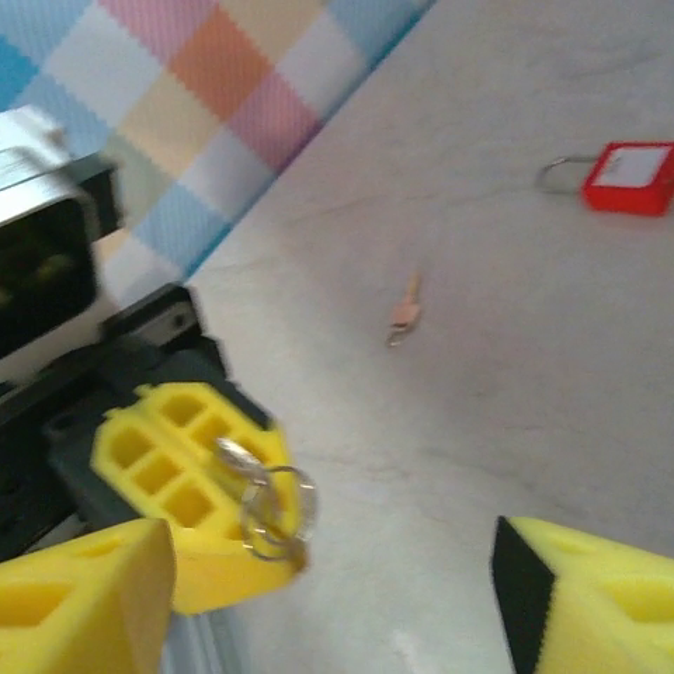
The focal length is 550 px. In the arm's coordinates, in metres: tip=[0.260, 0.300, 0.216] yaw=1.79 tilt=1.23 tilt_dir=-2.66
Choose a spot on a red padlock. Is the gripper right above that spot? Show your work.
Red padlock: at (635, 179)
Where the gripper would land: below the image
Offset right in the image ≈ 0.087 m
Offset up in the image ≈ 0.234 m
Image right, in the arm's axes = (cos(yaw), sin(yaw)) = (cos(1.79), sin(1.79)) = (-0.217, 0.976)
Image up, in the arm's axes = (-sin(yaw), cos(yaw)) = (-0.976, -0.217)
Move = offset right · image right + offset up · image up = 0.087 · (-0.217, 0.976) + 0.234 · (-0.976, -0.217) = (-0.247, 0.034) m
Goal = tip + move = (0.260, 0.300) + (-0.247, 0.034) = (0.013, 0.334) m
Length of the move = √((-0.247)² + 0.034²) = 0.249 m
Lined up (within 0.02 m)? 0.249 ≥ 0.02, so no
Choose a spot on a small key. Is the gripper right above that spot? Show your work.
Small key: at (405, 316)
Where the gripper would land: below the image
Offset right in the image ≈ -0.078 m
Offset up in the image ≈ 0.237 m
Image right, in the arm's axes = (cos(yaw), sin(yaw)) = (cos(1.79), sin(1.79)) = (-0.217, 0.976)
Image up, in the arm's axes = (-sin(yaw), cos(yaw)) = (-0.976, -0.217)
Move = offset right · image right + offset up · image up = -0.078 · (-0.217, 0.976) + 0.237 · (-0.976, -0.217) = (-0.214, -0.128) m
Goal = tip + move = (0.260, 0.300) + (-0.214, -0.128) = (0.046, 0.172) m
Length of the move = √((-0.214)² + (-0.128)²) = 0.249 m
Lined up (within 0.02 m)? 0.249 ≥ 0.02, so no
